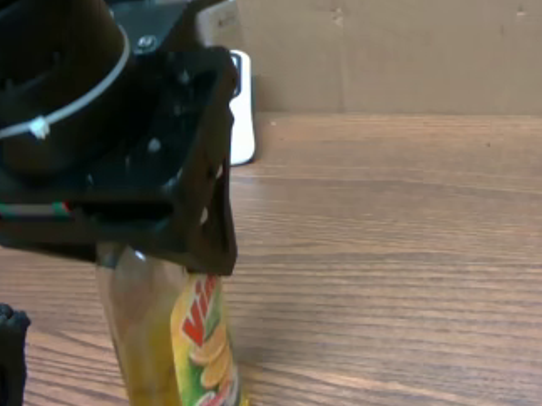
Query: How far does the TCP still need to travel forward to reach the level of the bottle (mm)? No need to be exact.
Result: 97
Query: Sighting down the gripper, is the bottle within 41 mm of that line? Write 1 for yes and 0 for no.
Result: 0
